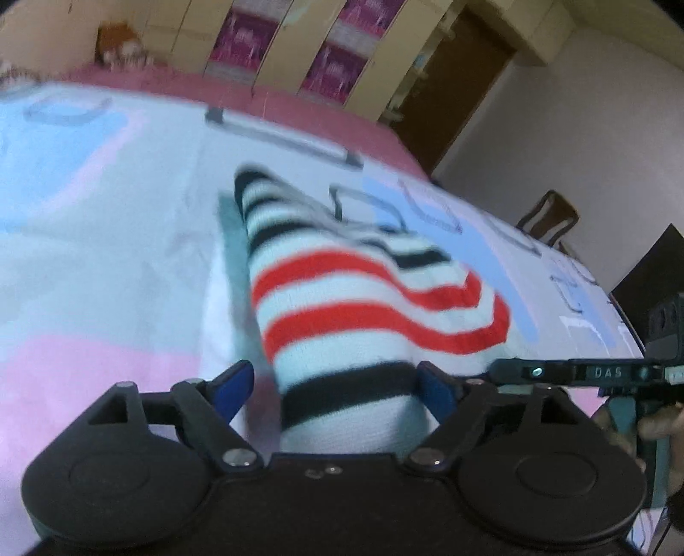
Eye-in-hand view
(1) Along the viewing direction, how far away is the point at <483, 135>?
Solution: 293.4 cm.
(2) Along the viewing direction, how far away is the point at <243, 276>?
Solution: 20.7 cm.
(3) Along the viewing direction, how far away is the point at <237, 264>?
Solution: 21.2 cm.
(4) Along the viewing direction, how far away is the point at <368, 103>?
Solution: 232.4 cm.
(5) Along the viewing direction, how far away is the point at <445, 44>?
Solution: 228.3 cm.
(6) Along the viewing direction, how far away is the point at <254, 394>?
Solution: 15.4 cm.
